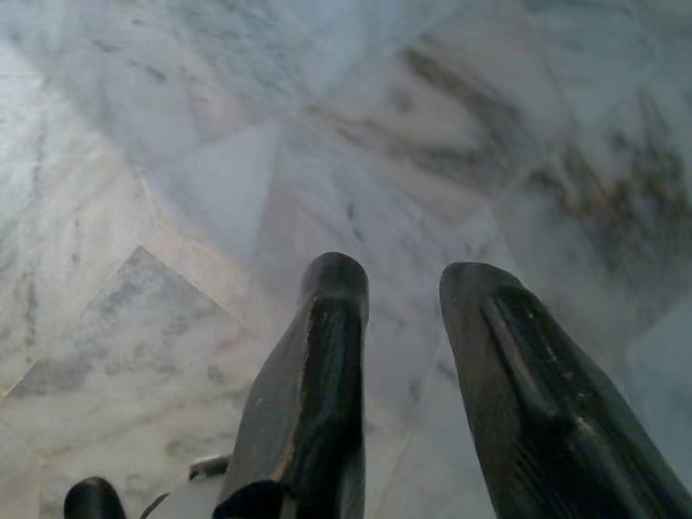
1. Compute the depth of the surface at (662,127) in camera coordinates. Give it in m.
That's 0.848m.
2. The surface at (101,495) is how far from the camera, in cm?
Maybe 58.4cm.
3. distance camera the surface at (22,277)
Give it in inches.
Roughly 25.7in.
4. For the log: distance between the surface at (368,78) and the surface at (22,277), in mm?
I'd say 628mm.
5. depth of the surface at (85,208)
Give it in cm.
67.5cm.
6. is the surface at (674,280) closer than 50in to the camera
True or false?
true
